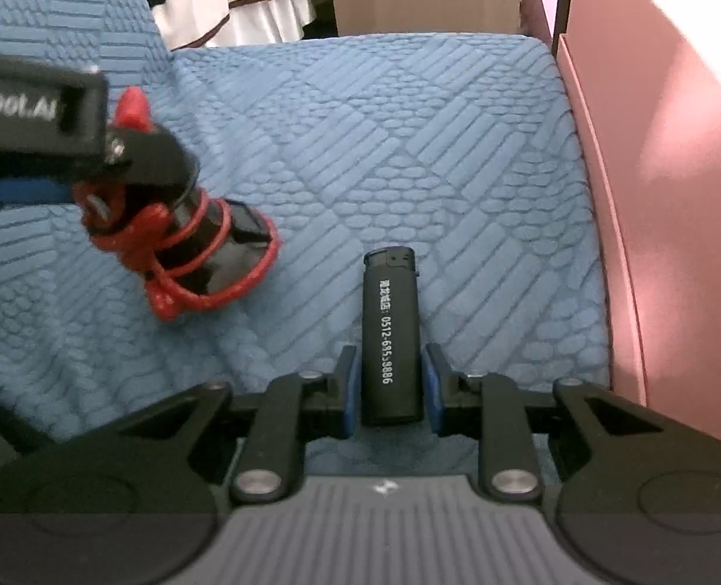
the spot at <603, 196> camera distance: 18.8 centimeters.
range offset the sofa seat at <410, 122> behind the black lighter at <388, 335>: 11.6 centimeters.
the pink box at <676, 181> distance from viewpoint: 11.6 centimeters.
